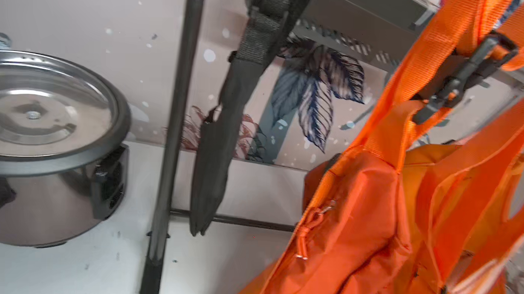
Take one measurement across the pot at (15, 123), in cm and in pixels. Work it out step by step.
Actual size: about 22.6 cm
Edge pixels: (6, 243), (15, 51)
Apparent size = sqrt((15 - 6)^2 + (243 - 51)^2) = 192 px
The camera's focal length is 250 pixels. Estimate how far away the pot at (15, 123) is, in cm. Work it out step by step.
Depth = focal length * actual size / apparent size = 250 * 22.6 / 192 = 29.4 cm
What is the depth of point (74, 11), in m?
0.409
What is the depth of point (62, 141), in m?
0.282
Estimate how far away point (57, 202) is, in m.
0.296
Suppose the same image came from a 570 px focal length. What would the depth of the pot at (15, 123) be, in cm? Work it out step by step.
Depth = focal length * actual size / apparent size = 570 * 22.6 / 192 = 67.1 cm
